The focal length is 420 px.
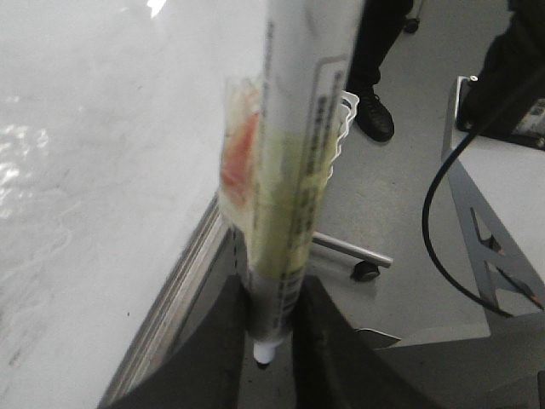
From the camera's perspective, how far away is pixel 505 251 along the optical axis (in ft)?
1.432

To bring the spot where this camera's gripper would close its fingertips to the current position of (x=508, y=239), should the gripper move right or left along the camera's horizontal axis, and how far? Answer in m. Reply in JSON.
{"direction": "right", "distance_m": 0.234}

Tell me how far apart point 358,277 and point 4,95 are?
3.477 ft

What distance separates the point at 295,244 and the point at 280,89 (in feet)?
0.117

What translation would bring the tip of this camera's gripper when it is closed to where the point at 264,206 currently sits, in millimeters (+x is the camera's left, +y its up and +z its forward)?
(1, 29, -33)

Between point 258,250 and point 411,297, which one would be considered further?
point 411,297

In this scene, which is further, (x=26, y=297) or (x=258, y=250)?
(x=26, y=297)

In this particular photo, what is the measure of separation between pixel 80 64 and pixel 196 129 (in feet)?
0.227

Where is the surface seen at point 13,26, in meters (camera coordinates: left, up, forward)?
(0.107, 0.066, 0.174)

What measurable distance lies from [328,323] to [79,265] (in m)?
0.137

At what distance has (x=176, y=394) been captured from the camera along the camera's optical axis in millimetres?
62

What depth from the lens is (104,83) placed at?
203 mm

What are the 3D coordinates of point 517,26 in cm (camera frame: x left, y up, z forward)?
(-21.1, 13.8, 36.5)

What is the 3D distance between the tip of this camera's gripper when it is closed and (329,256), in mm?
1085

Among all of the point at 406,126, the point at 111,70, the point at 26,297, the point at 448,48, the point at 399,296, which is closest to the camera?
the point at 26,297

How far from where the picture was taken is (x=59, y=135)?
0.606 ft

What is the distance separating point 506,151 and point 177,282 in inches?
14.18

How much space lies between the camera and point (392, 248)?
121.9 cm

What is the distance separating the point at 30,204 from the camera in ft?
0.568

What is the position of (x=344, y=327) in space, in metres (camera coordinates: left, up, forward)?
(-0.015, -0.029, 0.087)

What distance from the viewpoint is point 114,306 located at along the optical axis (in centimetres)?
19.4

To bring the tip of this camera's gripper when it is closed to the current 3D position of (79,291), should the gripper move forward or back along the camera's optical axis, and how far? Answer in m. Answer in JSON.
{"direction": "forward", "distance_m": 0.067}

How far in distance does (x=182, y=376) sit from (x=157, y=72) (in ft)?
0.623

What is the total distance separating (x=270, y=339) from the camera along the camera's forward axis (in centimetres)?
10.8

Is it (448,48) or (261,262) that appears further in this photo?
(448,48)

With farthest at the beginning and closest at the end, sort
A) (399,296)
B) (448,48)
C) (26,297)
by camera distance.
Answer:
(448,48) > (399,296) > (26,297)

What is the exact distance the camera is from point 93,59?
7.86 inches
